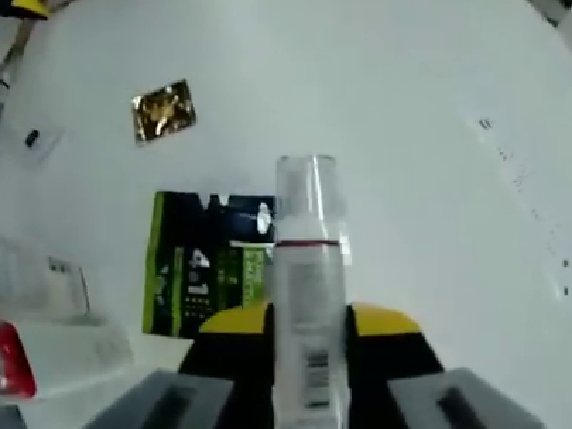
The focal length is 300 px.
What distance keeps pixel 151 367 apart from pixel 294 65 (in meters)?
0.314

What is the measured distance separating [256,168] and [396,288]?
5.93 inches

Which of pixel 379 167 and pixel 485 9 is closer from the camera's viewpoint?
pixel 379 167

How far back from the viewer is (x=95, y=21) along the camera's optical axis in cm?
30.8

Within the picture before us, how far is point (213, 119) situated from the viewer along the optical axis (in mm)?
260

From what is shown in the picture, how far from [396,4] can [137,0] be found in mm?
403

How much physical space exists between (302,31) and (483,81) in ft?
0.822

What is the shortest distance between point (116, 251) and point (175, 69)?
19.7 cm

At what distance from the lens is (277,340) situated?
103 mm

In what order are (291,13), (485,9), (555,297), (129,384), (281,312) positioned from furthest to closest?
(485,9) > (291,13) > (555,297) > (129,384) > (281,312)

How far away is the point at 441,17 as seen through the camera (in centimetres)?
34.2

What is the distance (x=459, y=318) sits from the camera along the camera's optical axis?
21.1 centimetres

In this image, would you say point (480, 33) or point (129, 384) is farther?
point (480, 33)

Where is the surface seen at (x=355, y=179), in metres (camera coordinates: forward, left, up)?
(0.247, -0.059, 0.029)

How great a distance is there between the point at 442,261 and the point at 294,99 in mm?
204

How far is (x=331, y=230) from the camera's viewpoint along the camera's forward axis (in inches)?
4.63

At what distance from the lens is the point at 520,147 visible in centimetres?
27.0

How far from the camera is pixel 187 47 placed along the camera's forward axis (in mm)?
289

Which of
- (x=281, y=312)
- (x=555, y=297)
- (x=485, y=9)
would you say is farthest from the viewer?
(x=485, y=9)

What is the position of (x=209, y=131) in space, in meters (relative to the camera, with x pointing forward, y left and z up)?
(0.255, 0.070, 0.073)

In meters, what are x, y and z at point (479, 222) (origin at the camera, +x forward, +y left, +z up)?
(0.239, -0.182, -0.013)

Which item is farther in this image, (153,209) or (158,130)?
(158,130)

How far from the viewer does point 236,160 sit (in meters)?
0.248
